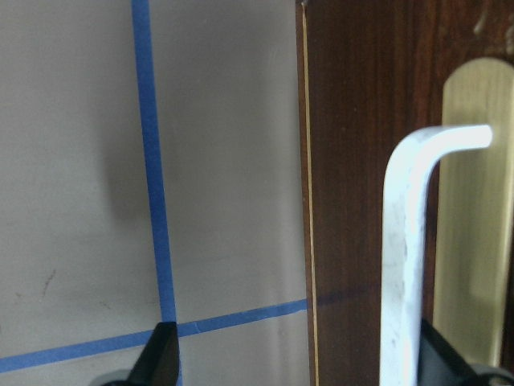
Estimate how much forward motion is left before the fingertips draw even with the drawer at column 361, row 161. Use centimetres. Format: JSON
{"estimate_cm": 4.7}
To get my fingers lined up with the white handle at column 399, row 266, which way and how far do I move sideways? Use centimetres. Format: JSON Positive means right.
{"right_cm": 3.4}
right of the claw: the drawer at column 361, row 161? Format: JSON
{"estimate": true}
